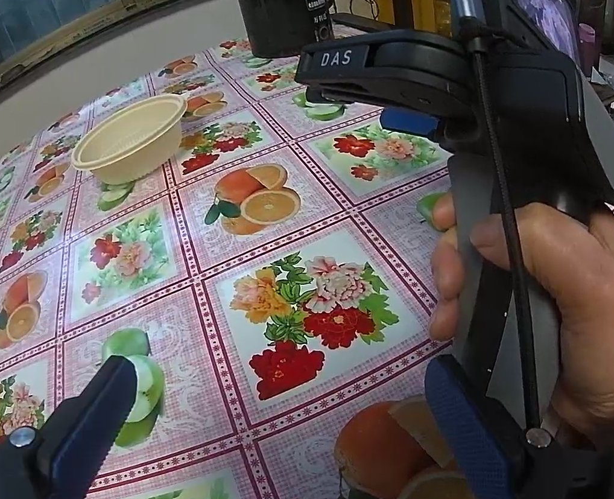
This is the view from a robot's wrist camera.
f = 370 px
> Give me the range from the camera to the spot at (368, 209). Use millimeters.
270mm
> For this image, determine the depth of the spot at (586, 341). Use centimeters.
9.1cm
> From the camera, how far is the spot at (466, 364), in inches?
4.8in
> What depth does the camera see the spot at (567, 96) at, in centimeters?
7.1cm
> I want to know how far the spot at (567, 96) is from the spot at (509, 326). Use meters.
0.074m
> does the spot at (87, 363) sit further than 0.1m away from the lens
yes
